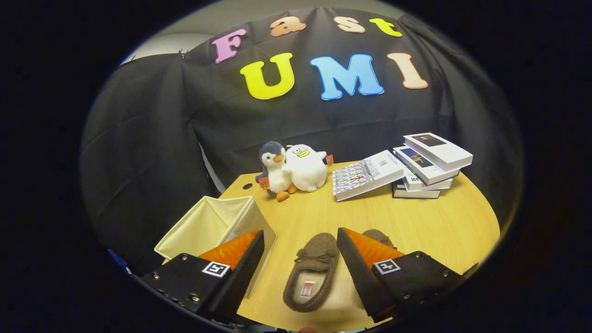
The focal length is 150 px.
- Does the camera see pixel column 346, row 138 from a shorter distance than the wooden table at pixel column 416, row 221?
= no
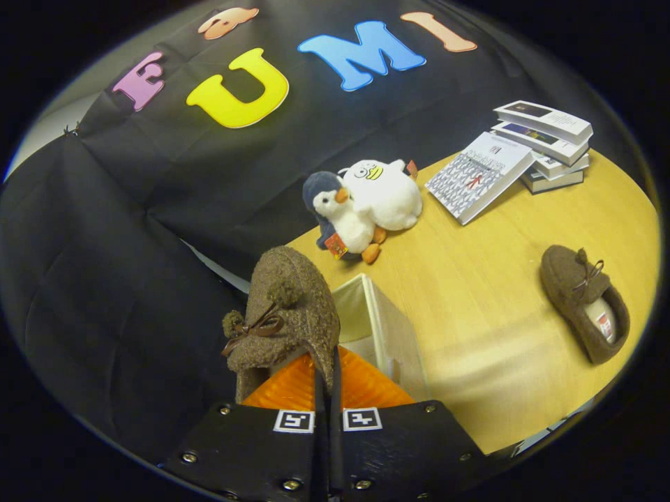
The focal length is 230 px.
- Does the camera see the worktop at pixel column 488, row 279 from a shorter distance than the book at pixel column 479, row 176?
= yes
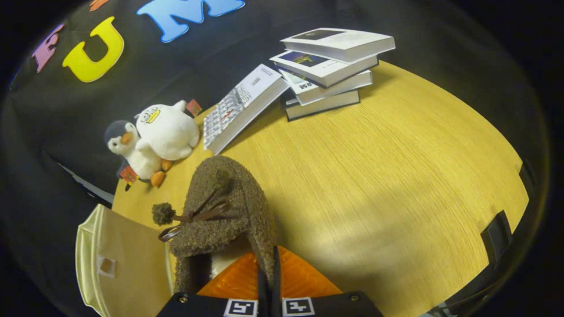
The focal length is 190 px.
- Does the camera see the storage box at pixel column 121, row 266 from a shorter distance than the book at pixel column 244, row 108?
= yes
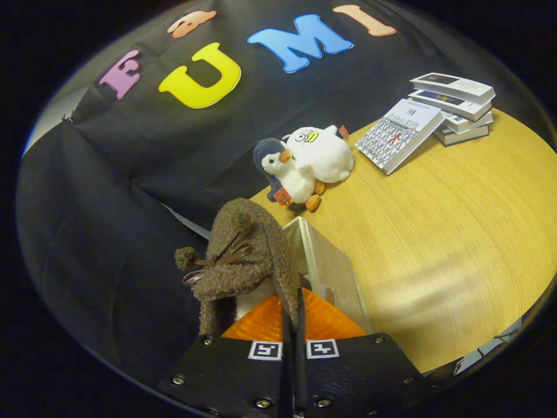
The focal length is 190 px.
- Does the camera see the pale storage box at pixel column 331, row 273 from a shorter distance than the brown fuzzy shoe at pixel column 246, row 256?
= no
